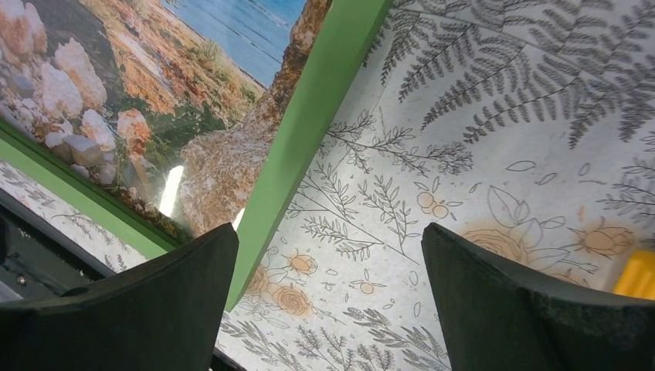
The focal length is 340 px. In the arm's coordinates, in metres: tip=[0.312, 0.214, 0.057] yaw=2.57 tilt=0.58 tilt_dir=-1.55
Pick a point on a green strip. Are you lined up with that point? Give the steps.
Green strip: at (355, 15)
Spot straight below the gripper: (361, 186)
Offset right in the image ~ 0.000 m
Offset up in the image ~ 0.088 m
Image right, in the arm's axes = (cos(yaw), sin(yaw)) = (cos(2.57), sin(2.57)) = (-0.841, 0.541)
Image up, in the arm's axes = (-sin(yaw), cos(yaw)) = (-0.541, -0.841)
Move = offset right * image right + offset up * image up = 0.000 * (-0.841, 0.541) + 0.088 * (-0.541, -0.841) = (-0.048, -0.074) m
New position = tip + move = (0.312, 0.214) + (-0.048, -0.074) = (0.264, 0.140) m
Distance to move = sqrt((-0.048)**2 + (-0.074)**2) = 0.088 m
Lined up (within 0.02 m)? 0.088 >= 0.02, so no
